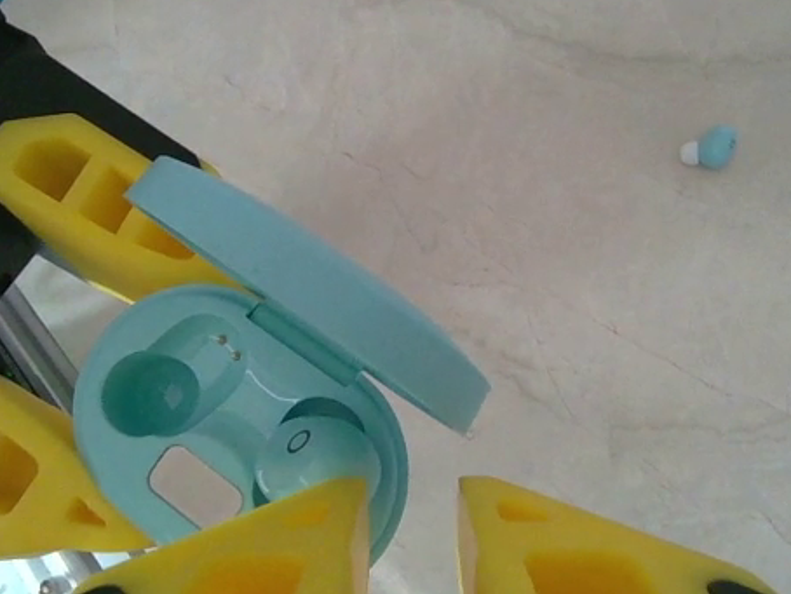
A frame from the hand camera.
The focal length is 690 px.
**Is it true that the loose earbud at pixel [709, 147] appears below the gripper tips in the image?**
No.

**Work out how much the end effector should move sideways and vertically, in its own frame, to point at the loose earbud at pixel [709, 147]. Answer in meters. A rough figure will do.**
It's 0.15 meters right and 0.03 meters down.

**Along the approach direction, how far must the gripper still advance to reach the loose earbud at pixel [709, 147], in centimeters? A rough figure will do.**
About 27 centimeters along the axis.

